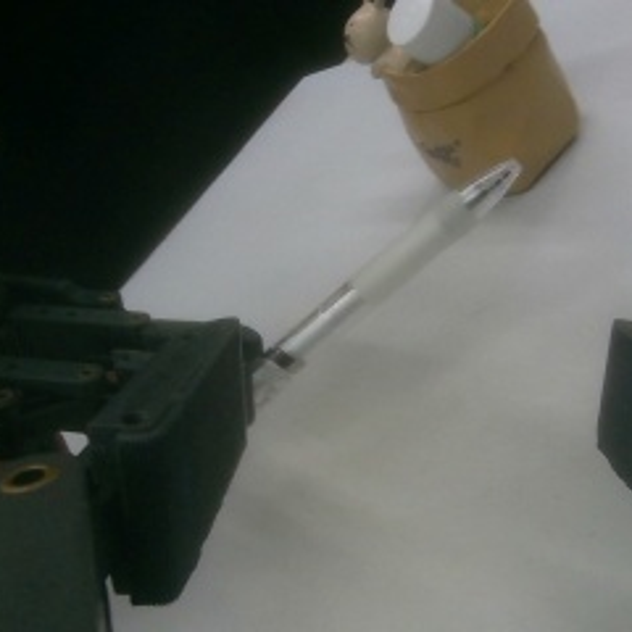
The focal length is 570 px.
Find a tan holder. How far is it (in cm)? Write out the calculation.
Position in the image: (485, 106)
Endpoints: (408, 133), (557, 66)
Size in the image = √((557 - 408)² + (133 - 66)²) = 163 px
Real size ≈ 7.4 cm
Distance from the camera = focal length × real size / size in the image = 570 × 7.4 / 163 = 25.9 cm
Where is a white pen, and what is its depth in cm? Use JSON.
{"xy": [459, 211], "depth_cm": 14.7}
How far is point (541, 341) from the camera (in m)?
0.21
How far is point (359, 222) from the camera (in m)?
0.35
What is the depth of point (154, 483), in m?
0.07
